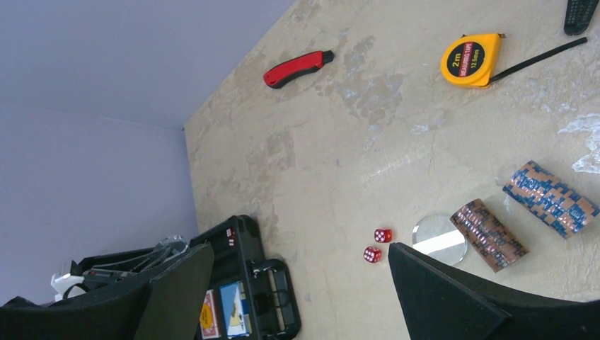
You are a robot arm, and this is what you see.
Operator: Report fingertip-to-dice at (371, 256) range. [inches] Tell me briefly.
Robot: Something like 11.8 inches.
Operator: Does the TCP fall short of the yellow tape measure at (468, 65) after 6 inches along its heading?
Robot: yes
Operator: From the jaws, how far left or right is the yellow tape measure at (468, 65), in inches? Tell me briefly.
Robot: Approximately 7.4 inches to the right.
